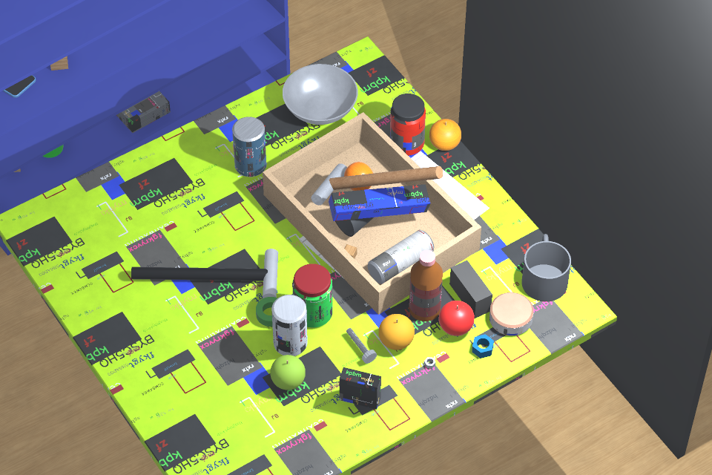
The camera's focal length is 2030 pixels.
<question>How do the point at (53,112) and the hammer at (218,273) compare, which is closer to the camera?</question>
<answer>the hammer at (218,273)</answer>
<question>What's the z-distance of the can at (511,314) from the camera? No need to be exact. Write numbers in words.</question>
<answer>three hundred ninety-five centimetres</answer>
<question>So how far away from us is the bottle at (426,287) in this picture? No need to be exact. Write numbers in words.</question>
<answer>three hundred eighty-nine centimetres</answer>
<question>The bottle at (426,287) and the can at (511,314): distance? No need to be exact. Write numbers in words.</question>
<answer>nineteen centimetres</answer>
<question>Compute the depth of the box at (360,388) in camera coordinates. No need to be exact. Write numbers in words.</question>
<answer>three hundred eighty-one centimetres</answer>
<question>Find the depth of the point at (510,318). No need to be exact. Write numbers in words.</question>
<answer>three hundred ninety-four centimetres</answer>
